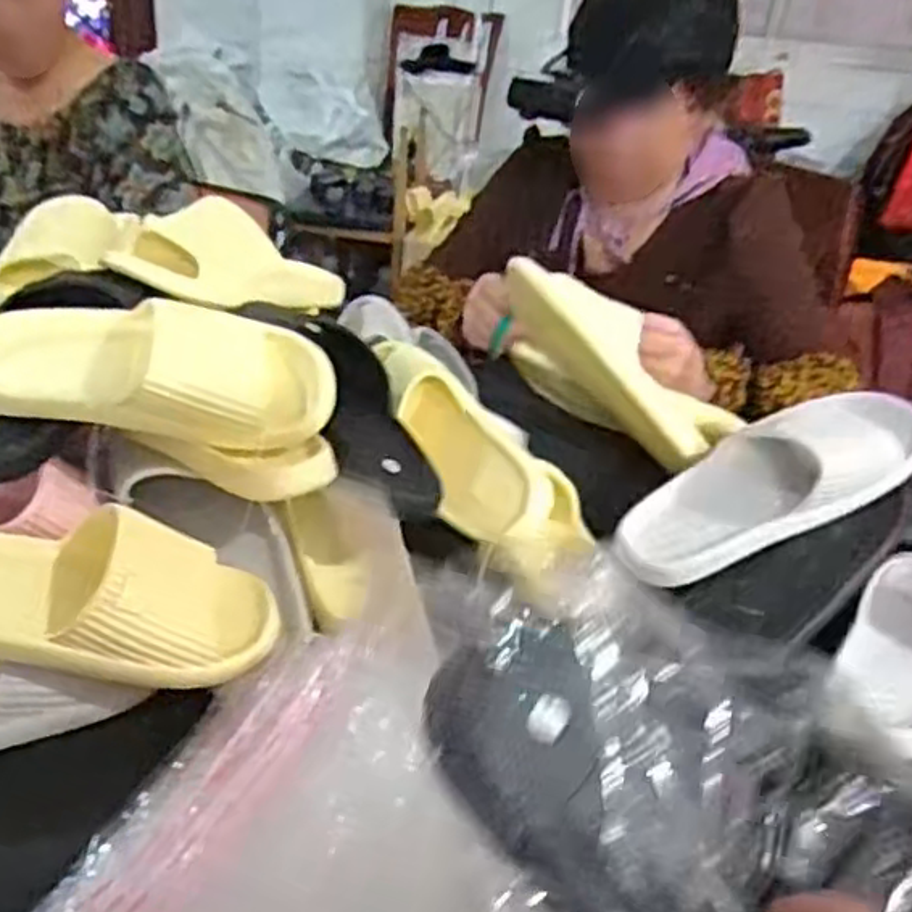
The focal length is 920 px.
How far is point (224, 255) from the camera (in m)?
0.77
